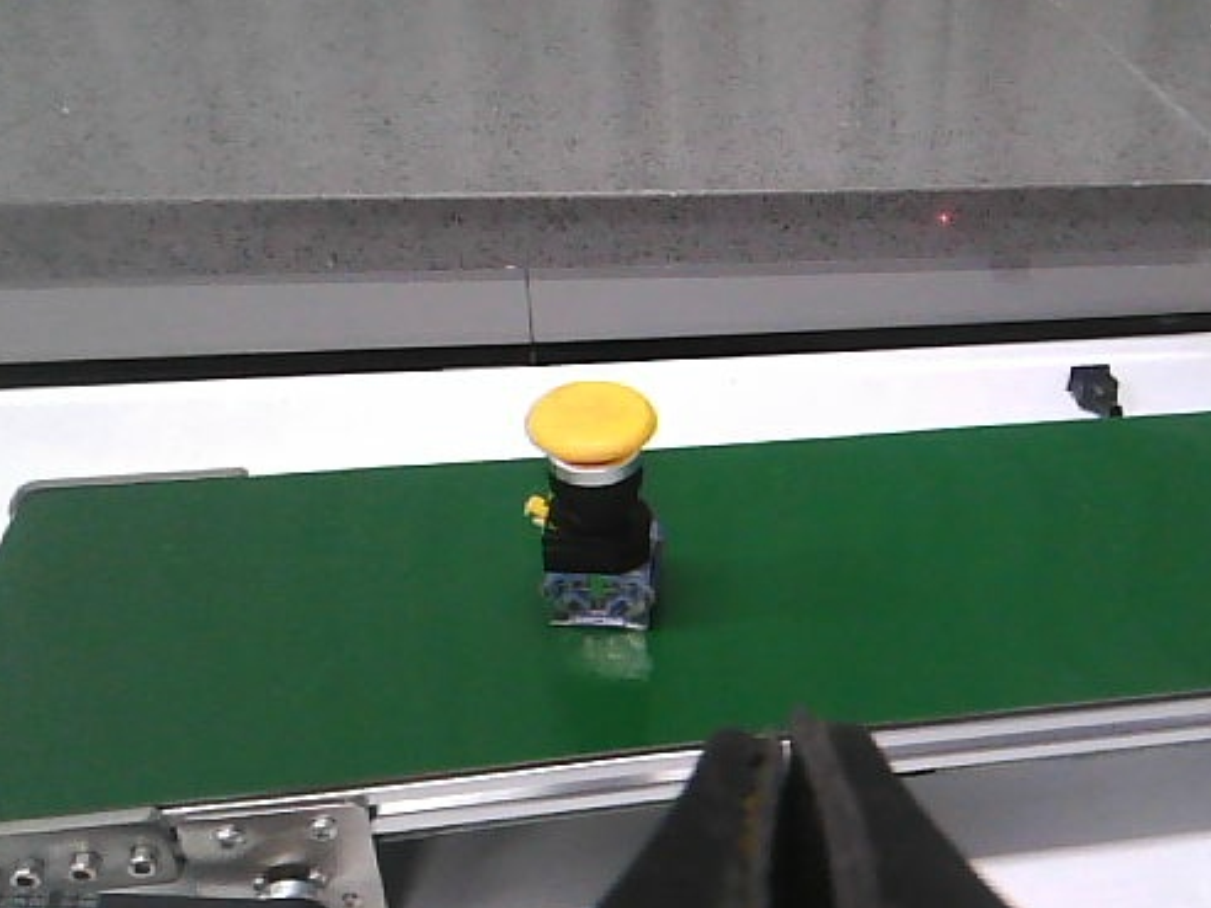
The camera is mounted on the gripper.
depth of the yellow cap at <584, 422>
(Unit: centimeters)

about 35.7 centimeters

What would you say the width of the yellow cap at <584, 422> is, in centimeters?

about 3.7 centimeters

